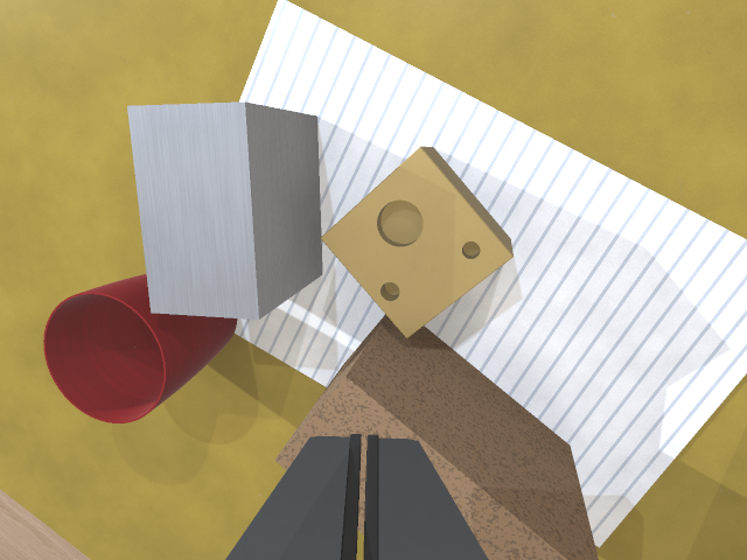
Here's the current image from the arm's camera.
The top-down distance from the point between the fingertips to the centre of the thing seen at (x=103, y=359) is 0.194 m.
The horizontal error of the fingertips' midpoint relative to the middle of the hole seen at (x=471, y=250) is 0.008 m.
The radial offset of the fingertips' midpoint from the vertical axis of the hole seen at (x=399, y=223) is 0.030 m.
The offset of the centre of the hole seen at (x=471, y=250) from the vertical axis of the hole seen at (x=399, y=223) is 0.038 m.
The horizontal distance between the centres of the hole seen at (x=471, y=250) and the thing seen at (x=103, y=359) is 0.200 m.
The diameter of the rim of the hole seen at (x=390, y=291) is 0.010 m.
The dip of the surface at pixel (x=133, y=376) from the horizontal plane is 87 degrees.
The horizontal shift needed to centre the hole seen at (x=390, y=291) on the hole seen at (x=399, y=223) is 0.036 m.
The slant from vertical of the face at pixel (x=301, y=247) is 0 degrees.
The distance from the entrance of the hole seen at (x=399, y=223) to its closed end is 0.009 m.
